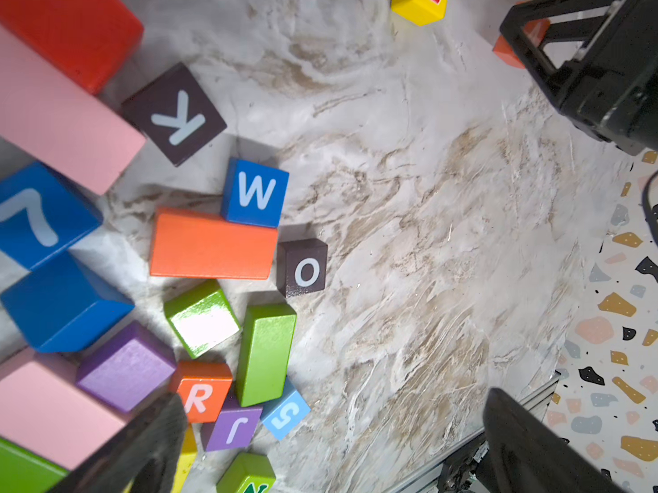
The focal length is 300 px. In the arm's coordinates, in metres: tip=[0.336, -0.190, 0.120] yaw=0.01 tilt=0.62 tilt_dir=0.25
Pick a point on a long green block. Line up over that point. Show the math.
Long green block: at (269, 321)
Spot straight below the gripper: (232, 276)
Offset right in the picture ≈ 0.015 m
Offset up in the picture ≈ -0.026 m
Picture right, in the arm's axes = (cos(yaw), sin(yaw)) = (cos(0.01), sin(0.01)) = (1.000, 0.010)
Picture up, in the arm's axes = (-sin(yaw), cos(yaw)) = (-0.010, 1.000)
Move = offset right · picture right + offset up · picture up = 0.015 · (1.000, 0.010) + (-0.026) · (-0.010, 1.000) = (0.015, -0.026) m
Goal = tip + move = (0.336, -0.190) + (0.015, -0.026) = (0.351, -0.216) m
Distance to move = √(0.015² + (-0.026)²) = 0.030 m
Lined up already (within 0.02 m)? 0.030 ≥ 0.02, so no
